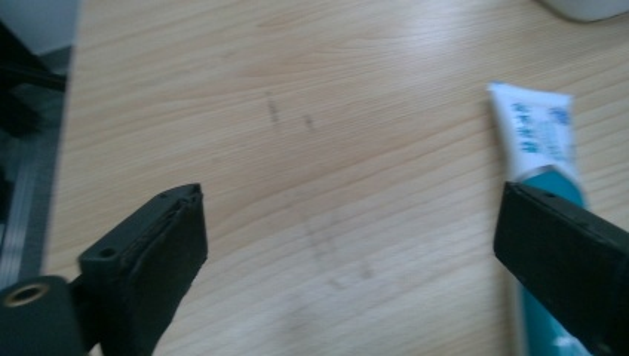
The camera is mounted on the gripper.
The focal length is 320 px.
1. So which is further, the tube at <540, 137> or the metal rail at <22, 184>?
the metal rail
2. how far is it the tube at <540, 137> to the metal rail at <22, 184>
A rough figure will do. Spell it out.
one thousand four hundred seventy-seven millimetres
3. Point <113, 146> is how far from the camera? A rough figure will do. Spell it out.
two hundred twenty-one millimetres
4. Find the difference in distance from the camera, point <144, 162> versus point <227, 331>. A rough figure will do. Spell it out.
fifty-nine millimetres
